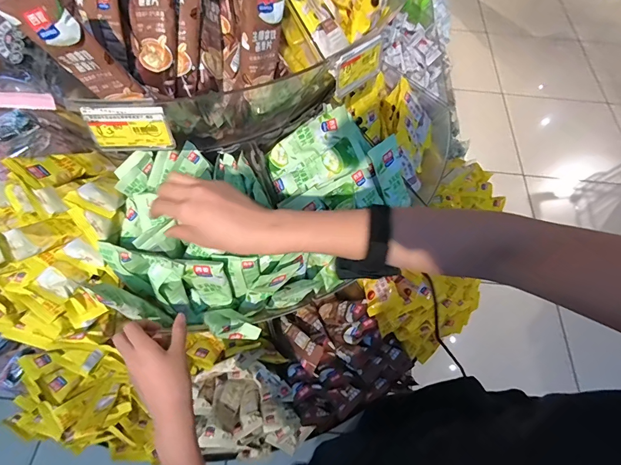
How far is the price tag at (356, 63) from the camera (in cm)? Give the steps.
Edges: (379, 35), (338, 97)
Actual size ≈ 8.9 cm
Size in pixels = sqrt((379 - 338)^2 + (97 - 35)^2) = 74 px
Focal length ≈ 370 px
Distance = focal length * actual size / size in pixels = 370 * 8.9 / 74 = 44.5 cm
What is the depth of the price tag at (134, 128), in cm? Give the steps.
Edges: (80, 107), (175, 146)
Actual size ≈ 10.3 cm
Size in pixels = sqrt((175 - 80)^2 + (146 - 107)^2) = 103 px
Distance = focal length * actual size / size in pixels = 370 * 10.3 / 103 = 37.0 cm
